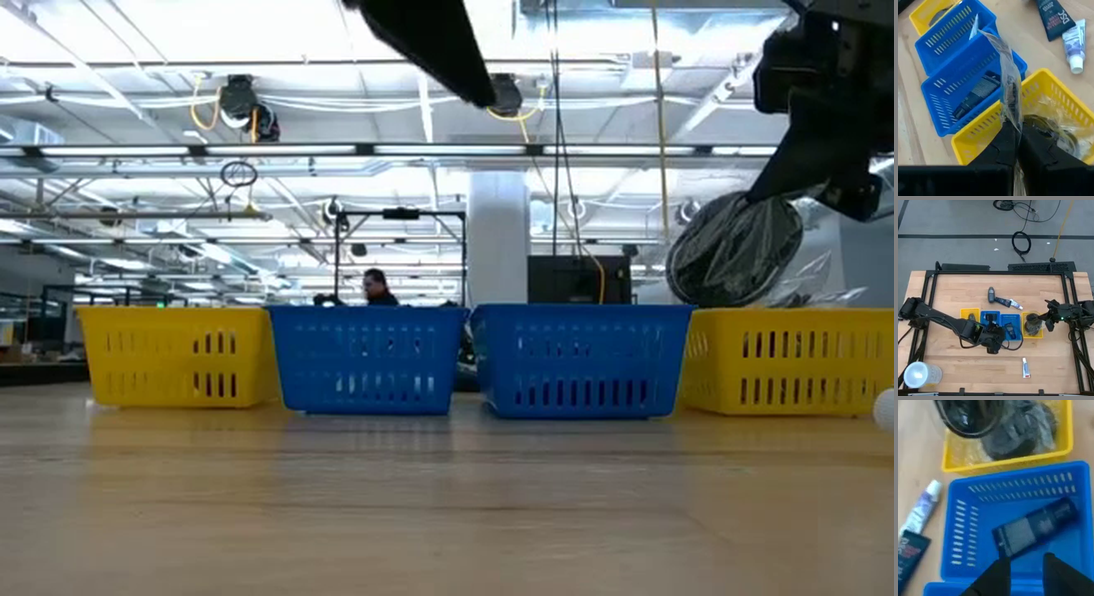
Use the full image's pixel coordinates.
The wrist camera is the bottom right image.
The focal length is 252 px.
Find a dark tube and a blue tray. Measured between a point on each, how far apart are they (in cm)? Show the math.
Dark tube: at (1036, 526), depth ~ 26.9 cm
Blue tray: at (1077, 544), depth ~ 26.6 cm
Difference across the image ~ 4.7 cm
Depth difference = 26.9 - 26.6 = 0.3 cm
Straight-line distance = sqrt(difference across the image**2 + depth difference**2) = sqrt(4.7**2 + 0.3**2) = 4.7 cm
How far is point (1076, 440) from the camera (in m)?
0.302
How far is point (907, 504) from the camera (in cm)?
38.7
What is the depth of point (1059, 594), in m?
0.081
